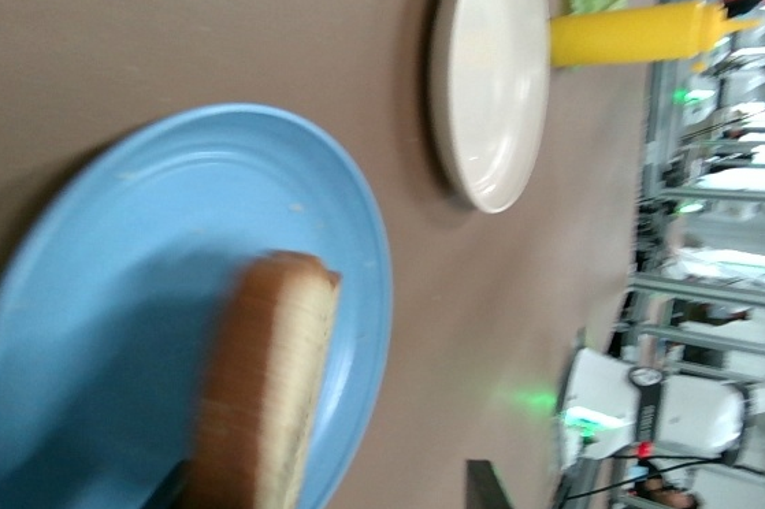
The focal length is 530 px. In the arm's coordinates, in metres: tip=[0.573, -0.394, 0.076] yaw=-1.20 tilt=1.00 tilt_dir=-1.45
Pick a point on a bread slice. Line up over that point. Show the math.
Bread slice: pixel (260, 394)
Spot straight below the gripper: (182, 410)
Offset right in the picture ≈ -0.030 m, after correcting for the viewing angle (in raw pixels, the point is right of the landing spot)
Offset up in the picture ≈ 0.045 m
Picture right, in the arm's axes = (cos(yaw), sin(yaw)) = (cos(-1.20), sin(-1.20)) = (0.362, -0.932)
Picture up, in the arm's axes = (-sin(yaw), cos(yaw)) = (0.932, 0.362)
Move = offset right × picture right + offset up × picture up = -0.030 × (0.362, -0.932) + 0.045 × (0.932, 0.362) = (0.031, 0.044) m
New position = tip + move = (0.573, -0.394) + (0.031, 0.044) = (0.604, -0.350) m
Distance to move = √(0.031² + 0.044²) = 0.054 m
Lined up already (within 0.02 m)? 0.054 ≥ 0.02, so no
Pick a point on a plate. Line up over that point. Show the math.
Plate: pixel (106, 307)
Spot straight below the gripper: (182, 410)
Offset right in the picture ≈ -0.022 m
Offset up in the picture ≈ 0.049 m
Picture right, in the arm's axes = (cos(yaw), sin(yaw)) = (cos(-1.20), sin(-1.20)) = (0.362, -0.932)
Picture up, in the arm's axes = (-sin(yaw), cos(yaw)) = (0.932, 0.362)
Move = offset right × picture right + offset up × picture up = -0.022 × (0.362, -0.932) + 0.049 × (0.932, 0.362) = (0.038, 0.038) m
New position = tip + move = (0.573, -0.394) + (0.038, 0.038) = (0.611, -0.356) m
Distance to move = √(0.038² + 0.038²) = 0.054 m
Lined up already (within 0.02 m)? 0.054 ≥ 0.02, so no
